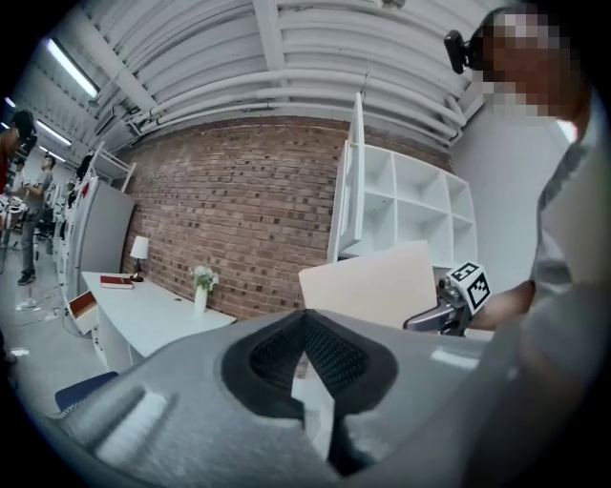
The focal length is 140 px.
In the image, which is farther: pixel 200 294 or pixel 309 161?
pixel 309 161

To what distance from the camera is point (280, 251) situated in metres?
0.951

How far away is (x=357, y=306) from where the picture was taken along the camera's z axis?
0.735ft

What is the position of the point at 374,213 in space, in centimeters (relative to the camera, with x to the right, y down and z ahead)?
(44.5, -18.6, 87.3)

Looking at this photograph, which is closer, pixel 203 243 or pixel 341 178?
pixel 341 178

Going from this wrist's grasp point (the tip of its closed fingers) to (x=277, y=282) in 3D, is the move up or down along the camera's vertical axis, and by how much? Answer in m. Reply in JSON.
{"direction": "down", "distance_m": 0.218}

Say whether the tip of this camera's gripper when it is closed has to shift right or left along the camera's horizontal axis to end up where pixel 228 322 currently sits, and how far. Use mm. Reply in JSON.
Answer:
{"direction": "left", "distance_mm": 493}

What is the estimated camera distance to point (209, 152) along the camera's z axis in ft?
3.629

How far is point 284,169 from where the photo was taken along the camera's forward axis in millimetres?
1045

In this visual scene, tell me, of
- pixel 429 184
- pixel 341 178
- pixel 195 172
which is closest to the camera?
pixel 341 178

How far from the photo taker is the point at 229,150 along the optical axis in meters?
1.100

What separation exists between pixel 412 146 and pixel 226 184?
5.833 feet

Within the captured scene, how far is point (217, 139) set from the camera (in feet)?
3.718

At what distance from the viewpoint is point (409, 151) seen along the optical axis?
107.4 cm

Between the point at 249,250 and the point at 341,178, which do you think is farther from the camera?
the point at 249,250

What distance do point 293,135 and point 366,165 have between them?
707 millimetres

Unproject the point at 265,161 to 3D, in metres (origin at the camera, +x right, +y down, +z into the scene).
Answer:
(-0.326, -0.653, 1.063)

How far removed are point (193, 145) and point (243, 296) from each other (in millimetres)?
1640

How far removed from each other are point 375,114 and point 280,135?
88.1 centimetres

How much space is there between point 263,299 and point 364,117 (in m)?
1.782

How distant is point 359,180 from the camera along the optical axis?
1.206 ft

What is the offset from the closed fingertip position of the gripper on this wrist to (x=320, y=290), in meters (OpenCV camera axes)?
(0.016, 0.028, 0.123)

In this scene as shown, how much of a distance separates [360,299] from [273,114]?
5.668 feet

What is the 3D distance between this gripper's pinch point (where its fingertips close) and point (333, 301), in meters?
0.133

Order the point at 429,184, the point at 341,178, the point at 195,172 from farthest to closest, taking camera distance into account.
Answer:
the point at 195,172 → the point at 429,184 → the point at 341,178

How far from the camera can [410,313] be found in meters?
0.214

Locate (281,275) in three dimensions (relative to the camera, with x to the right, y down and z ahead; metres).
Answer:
(-0.163, 0.227, 0.926)
